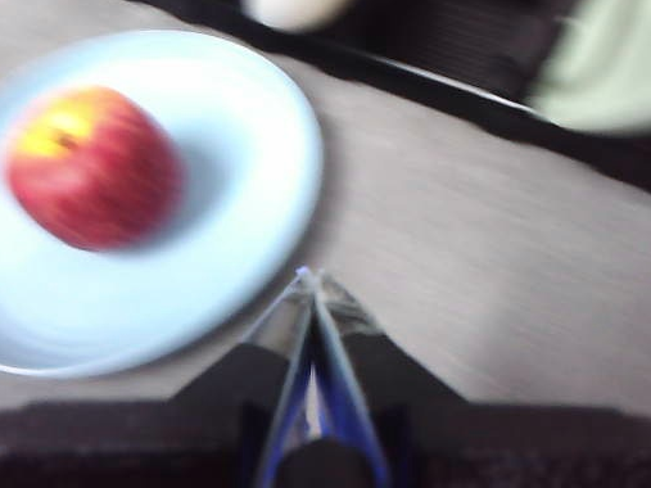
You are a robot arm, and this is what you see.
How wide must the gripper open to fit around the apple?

7.4 cm

